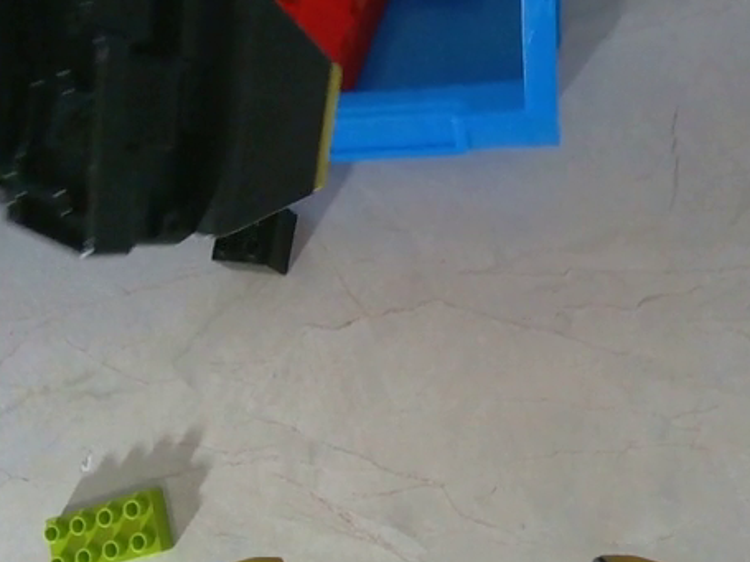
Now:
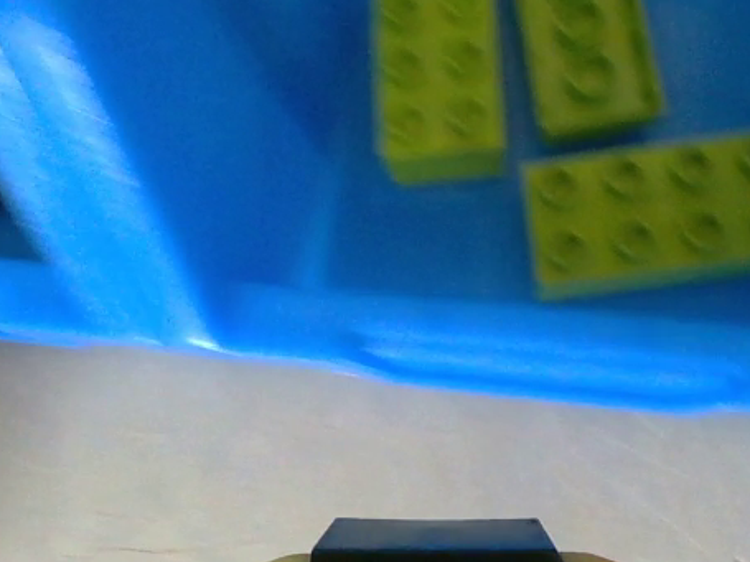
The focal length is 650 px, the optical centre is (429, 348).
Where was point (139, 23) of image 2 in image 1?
out of view
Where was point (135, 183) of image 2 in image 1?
out of view
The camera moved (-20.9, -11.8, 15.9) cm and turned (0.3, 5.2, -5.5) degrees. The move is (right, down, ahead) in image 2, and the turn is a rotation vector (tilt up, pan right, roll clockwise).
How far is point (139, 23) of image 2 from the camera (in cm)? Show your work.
Match in image 1: out of view, so can't triangulate
Depth ≈ 9.8 cm
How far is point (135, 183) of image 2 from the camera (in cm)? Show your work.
Match in image 1: out of view, so can't triangulate
Depth ≈ 10.1 cm
